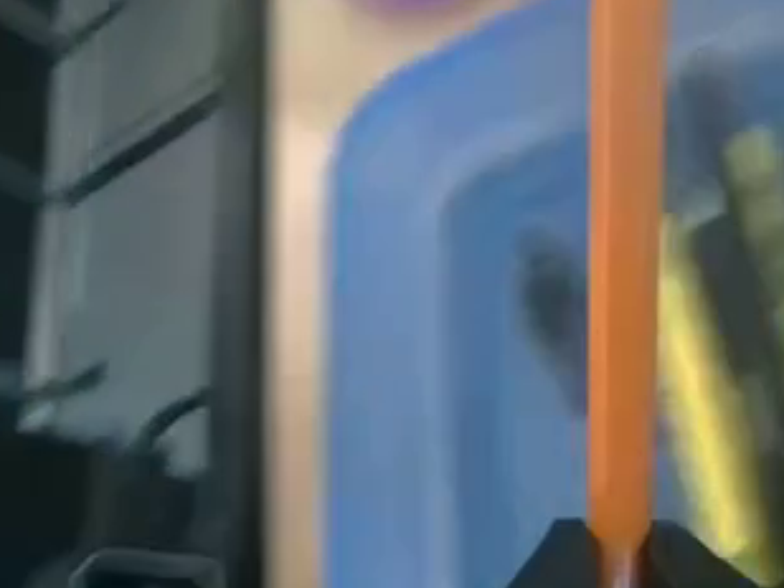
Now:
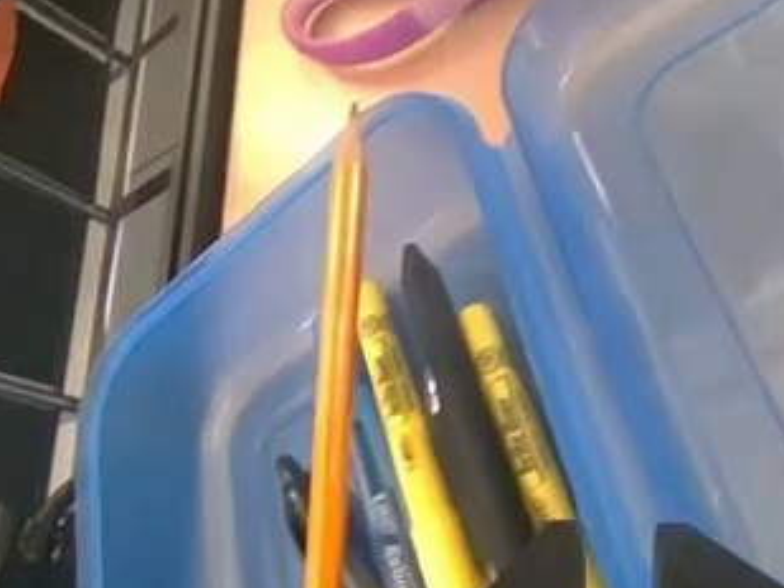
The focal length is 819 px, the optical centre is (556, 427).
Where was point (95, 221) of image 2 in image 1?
[50, 206]
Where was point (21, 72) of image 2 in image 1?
out of view
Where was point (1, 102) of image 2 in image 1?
out of view
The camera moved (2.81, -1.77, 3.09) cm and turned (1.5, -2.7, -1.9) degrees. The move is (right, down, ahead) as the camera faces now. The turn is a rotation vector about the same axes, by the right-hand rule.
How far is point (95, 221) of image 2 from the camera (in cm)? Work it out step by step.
Match in image 1: (50, 206)
Lens distortion: small
Corrected for the turn = (50, 206) rotated by (-1.5, 2.7, 1.9) degrees = (112, 219)
Shift in x = 112 - 95 = 17 px
Pixels from centre = 112 - 556 = -444 px
Depth = (focal length * move right - pixels from centre * move ahead) / shift = (819 * 2.81 - (-444) * 3.09) / 17 = (2301.39 - (-1371.96)) / 17 = 3673.35 / 17 = 216.1 cm
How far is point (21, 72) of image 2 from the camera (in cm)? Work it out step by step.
Match in image 1: out of view, so can't triangulate
Depth by eye: about 212.0 cm
